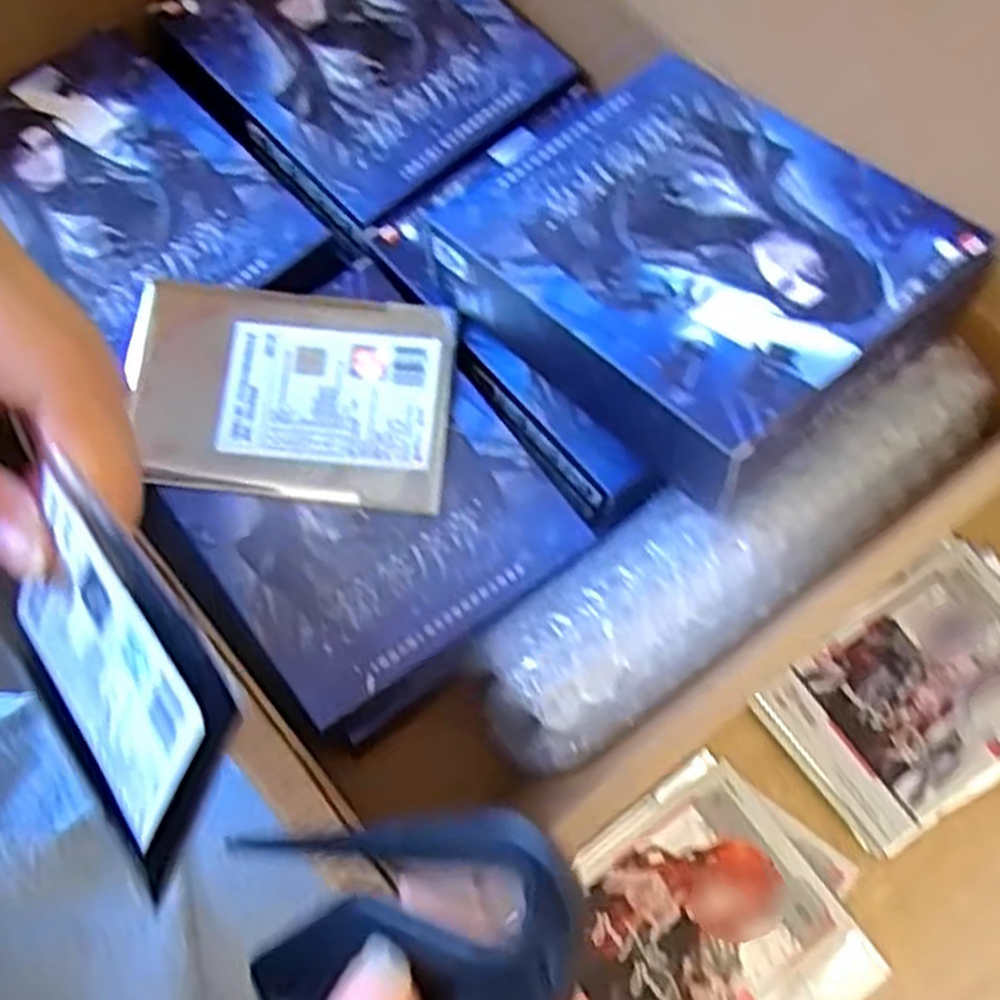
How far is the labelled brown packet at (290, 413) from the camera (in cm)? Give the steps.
Endpoints: (125, 380), (451, 413)
True size ≈ 10.3 cm
Size in pixels = √((451 − 125)² + (413 − 380)²) = 328 px
Focal length ≈ 950 px
Distance = focal length × true size ÷ size in pixels = 950 × 10.3 ÷ 328 = 29.8 cm
